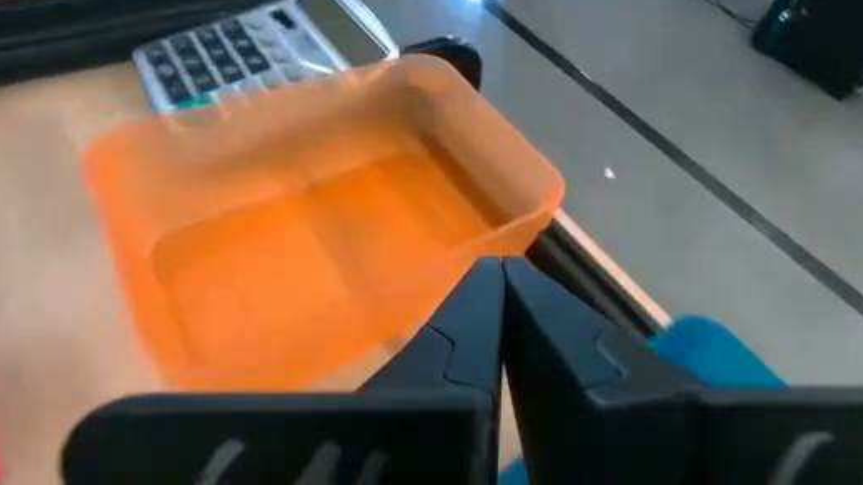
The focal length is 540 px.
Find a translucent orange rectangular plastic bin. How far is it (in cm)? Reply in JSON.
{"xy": [305, 202], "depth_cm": 30.7}
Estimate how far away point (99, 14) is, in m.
0.366
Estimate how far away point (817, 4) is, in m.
2.224
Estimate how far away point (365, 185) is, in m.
0.323
